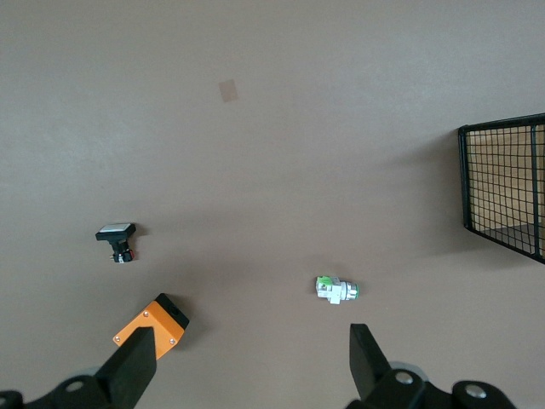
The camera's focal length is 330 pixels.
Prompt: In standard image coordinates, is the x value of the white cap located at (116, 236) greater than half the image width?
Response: no

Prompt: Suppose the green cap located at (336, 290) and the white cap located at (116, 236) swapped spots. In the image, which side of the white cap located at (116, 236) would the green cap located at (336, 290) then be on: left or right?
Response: left

